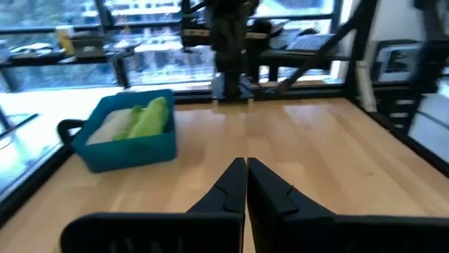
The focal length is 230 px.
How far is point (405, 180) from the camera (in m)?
0.38
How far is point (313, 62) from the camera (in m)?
0.65
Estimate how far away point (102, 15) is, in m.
2.74
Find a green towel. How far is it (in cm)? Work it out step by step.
Pixel: (153, 118)
Endpoints: (140, 114), (162, 128)
Span in the image = √((162 − 140)² + (128 − 114)²) = 26 px
Physical span ≈ 5.7 cm
Depth = focal length × physical span / span in the image = 230 × 5.7 / 26 = 50.4 cm
